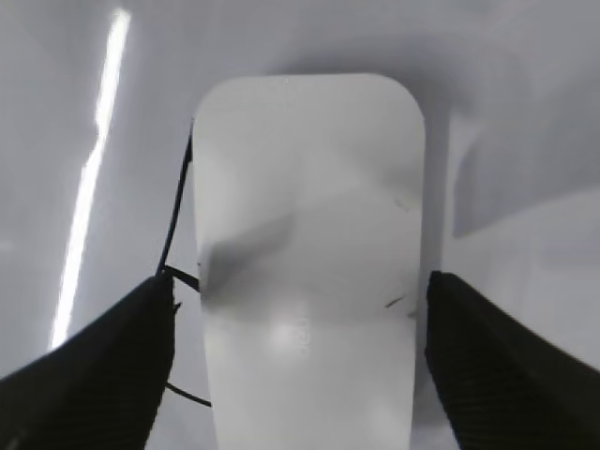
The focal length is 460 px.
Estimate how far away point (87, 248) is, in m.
0.17
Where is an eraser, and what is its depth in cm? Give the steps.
Location: (305, 254)
Edge pixels: (197, 262), (419, 262)
Size in pixels = 419 − 197 = 222 px
Physical size ≈ 6.0 cm
Distance = focal length × physical size / size in pixels = 460 × 6.0 / 222 = 12.4 cm
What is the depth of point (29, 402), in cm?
6.6
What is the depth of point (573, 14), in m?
0.12
